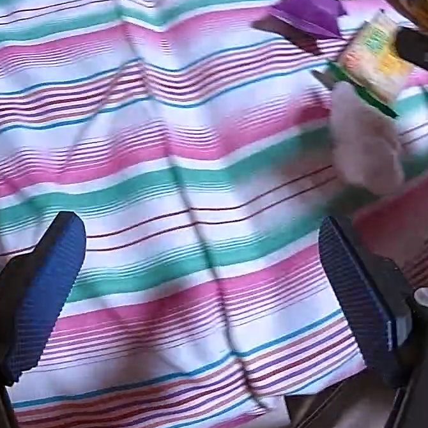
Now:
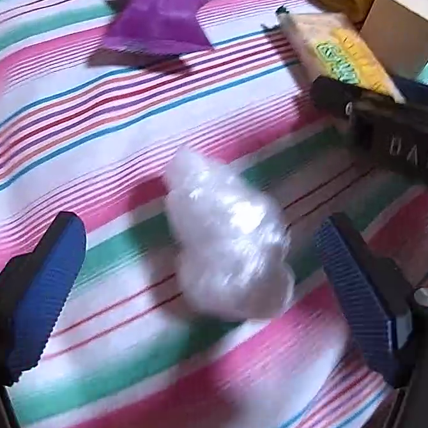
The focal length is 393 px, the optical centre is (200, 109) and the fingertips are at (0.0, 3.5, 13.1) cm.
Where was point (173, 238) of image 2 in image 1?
[333, 139]
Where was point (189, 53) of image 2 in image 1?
[323, 36]
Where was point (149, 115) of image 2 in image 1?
[305, 68]
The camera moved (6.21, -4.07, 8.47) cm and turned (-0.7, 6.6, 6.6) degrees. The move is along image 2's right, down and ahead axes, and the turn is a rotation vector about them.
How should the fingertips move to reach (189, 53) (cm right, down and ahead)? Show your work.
Same point in image 1: (323, 36)
Lens distortion: too large to triangulate
Depth ≈ 22.1 cm
Right of the camera = (x − centre x) × depth / focal length = (189 − 200) × 22.1 / 393 = -0.6 cm
Down from the camera = (y − centre y) × depth / focal length = (53 − 109) × 22.1 / 393 = -3.1 cm
From the fingertips = (right, down, depth) − fingertips = (-0.6, -3.1, 22.1) − (0.0, 3.5, 13.1) = (-0.6, -6.6, 9.0) cm
Between the fingers? no
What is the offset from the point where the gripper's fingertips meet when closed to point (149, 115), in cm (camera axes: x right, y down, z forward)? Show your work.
Same point in image 1: (305, 68)
Lens distortion: small
Without the rotation = (305, 68) rotated by (0.7, -6.6, -6.6) degrees = (252, 55)
Shift in x = 252 − 149 = 103 px
Pixels from centre = 252 − 200 = 52 px
Depth = (focal length × move right − pixels from centre × move ahead) / shift = (393 × 6.21 − 52 × 8.47) / 103 = (2440.53 − 440.44) / 103 = 2000.09 / 103 = 19.4 cm
Right of the camera = (x − centre x) × depth / focal length = (149 − 200) × 19.4 / 393 = -2.5 cm
Down from the camera = (y − centre y) × depth / focal length = (115 − 109) × 19.4 / 393 = 0.3 cm
From the fingertips = (right, down, depth) − fingertips = (-2.5, 0.3, 19.4) − (0.0, 3.5, 13.1) = (-2.5, -3.2, 6.3) cm
Between the fingers? no
